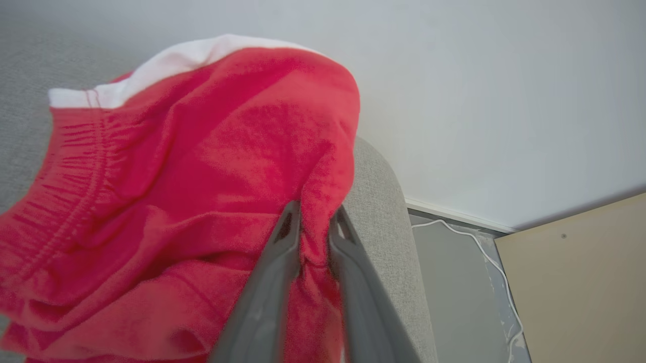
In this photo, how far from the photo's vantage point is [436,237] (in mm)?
688

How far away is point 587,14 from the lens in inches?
10.11

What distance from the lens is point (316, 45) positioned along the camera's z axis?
0.307 m

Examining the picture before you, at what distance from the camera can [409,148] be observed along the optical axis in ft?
1.566

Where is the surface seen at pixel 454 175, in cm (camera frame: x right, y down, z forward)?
(29.3, -5.7, 54.5)

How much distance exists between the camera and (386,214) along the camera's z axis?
0.570 ft

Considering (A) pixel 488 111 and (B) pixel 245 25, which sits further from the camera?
(A) pixel 488 111

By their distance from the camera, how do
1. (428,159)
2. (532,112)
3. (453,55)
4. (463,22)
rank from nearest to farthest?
(463,22) → (453,55) → (532,112) → (428,159)

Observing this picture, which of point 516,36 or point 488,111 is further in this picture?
point 488,111

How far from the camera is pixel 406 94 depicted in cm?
37.1

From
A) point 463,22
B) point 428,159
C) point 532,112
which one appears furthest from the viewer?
point 428,159

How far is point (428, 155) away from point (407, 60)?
0.724 ft

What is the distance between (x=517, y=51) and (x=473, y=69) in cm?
5.2

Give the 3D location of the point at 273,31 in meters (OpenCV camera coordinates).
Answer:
(-0.061, -0.205, 0.291)

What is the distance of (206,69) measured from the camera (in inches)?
5.22

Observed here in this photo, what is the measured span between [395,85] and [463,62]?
9.1 cm

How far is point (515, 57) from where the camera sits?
1.019ft

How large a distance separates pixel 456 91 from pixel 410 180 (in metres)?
0.243

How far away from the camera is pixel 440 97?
0.373m

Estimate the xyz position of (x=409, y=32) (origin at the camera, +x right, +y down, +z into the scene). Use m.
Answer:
(0.103, -0.205, 0.291)

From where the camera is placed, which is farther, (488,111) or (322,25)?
(488,111)

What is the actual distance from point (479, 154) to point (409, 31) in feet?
0.998

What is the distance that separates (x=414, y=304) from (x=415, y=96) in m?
0.325
